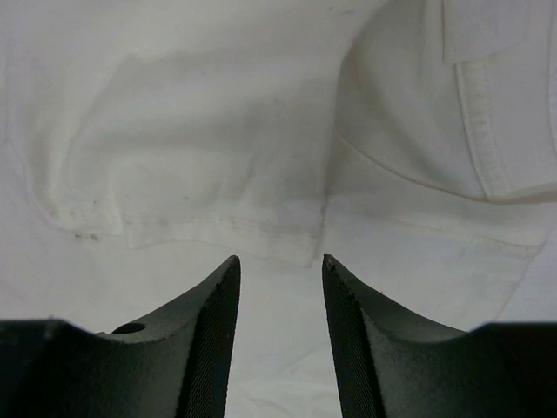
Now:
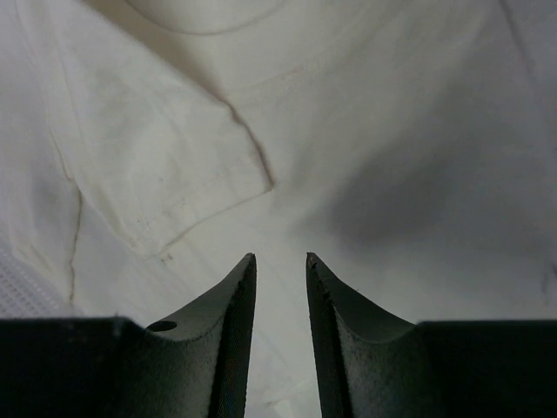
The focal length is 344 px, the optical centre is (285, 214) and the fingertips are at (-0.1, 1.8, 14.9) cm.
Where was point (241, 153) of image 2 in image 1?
[303, 228]
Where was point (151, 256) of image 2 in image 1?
[70, 230]
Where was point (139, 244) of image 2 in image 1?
[66, 216]
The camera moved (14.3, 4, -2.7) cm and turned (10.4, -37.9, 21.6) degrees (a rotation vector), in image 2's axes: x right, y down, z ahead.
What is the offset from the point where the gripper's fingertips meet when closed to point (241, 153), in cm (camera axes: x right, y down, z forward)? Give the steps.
Same point in image 1: (303, 228)
Lens distortion: small
Without the rotation = (303, 228) rotated by (-10.4, 37.9, -21.6) degrees = (602, 243)
Shift in x = 602 − 241 = 361 px
Pixels from centre = 602 − 285 = 317 px
Depth = (focal length × move right − pixels from centre × move ahead) ÷ shift = (344 × 14.3 − 317 × (-2.7)) ÷ 361 = (4919.2 − (-855.9)) ÷ 361 = 5775.1 ÷ 361 = 16.0 cm
Right of the camera = (x − centre x) × depth ÷ focal length = (241 − 285) × 16.0 ÷ 344 = -2.0 cm
Down from the camera = (y − centre y) × depth ÷ focal length = (153 − 214) × 16.0 ÷ 344 = -2.8 cm
Offset = (right, down, depth) − fingertips = (-2.0, -2.8, 16.0) − (-0.1, 1.8, 14.9) = (-1.9, -4.6, 1.1) cm
If I closed now, would that point be between the fingertips? no
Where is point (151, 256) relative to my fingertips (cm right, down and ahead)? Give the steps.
Same point in image 1: (70, 230)
Lens distortion: small
Without the rotation = (70, 230) rotated by (-10.4, 37.9, -21.6) degrees = (343, 318)
Shift in x = 343 − 151 = 192 px
Pixels from centre = 343 − 285 = 58 px
Depth = (focal length × move right − pixels from centre × move ahead) ÷ shift = (344 × 14.3 − 58 × (-2.7)) ÷ 192 = (4919.2 − (-156.6)) ÷ 192 = 5075.8 ÷ 192 = 26.4 cm
Right of the camera = (x − centre x) × depth ÷ focal length = (151 − 285) × 26.4 ÷ 344 = -10.3 cm
Down from the camera = (y − centre y) × depth ÷ focal length = (256 − 214) × 26.4 ÷ 344 = 3.2 cm
Offset = (right, down, depth) − fingertips = (-10.3, 3.2, 26.4) − (-0.1, 1.8, 14.9) = (-10.2, 1.4, 11.5) cm
If I closed now, would that point be between the fingertips? no
